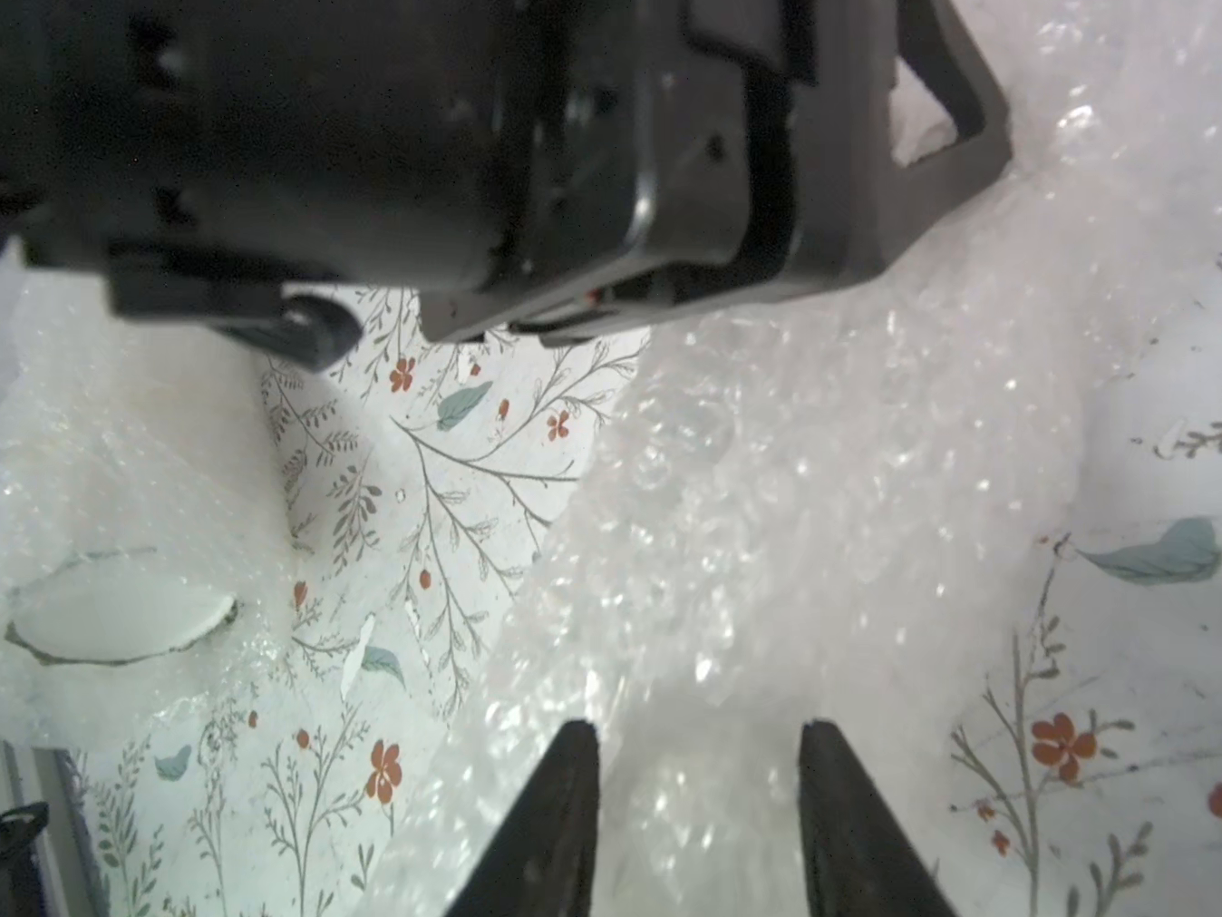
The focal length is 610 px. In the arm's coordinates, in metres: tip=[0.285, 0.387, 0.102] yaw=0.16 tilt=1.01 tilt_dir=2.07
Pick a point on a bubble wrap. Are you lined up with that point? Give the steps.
Bubble wrap: pixel (133, 578)
Going straight down, the gripper lands at: (845, 756)
Offset right in the image ~ -0.250 m
Offset up in the image ~ 0.052 m
Image right, in the arm's axes = (cos(yaw), sin(yaw)) = (cos(0.16), sin(0.16)) = (0.987, 0.159)
Image up, in the arm's axes = (-sin(yaw), cos(yaw)) = (-0.159, 0.987)
Move = offset right * image right + offset up * image up = -0.250 * (0.987, 0.159) + 0.052 * (-0.159, 0.987) = (-0.255, 0.012) m
Target = tip + move = (0.285, 0.387) + (-0.255, 0.012) = (0.030, 0.399) m
Distance to move = sqrt((-0.255)**2 + 0.012**2) = 0.255 m
Lined up (within 0.02 m)? 0.255 >= 0.02, so no
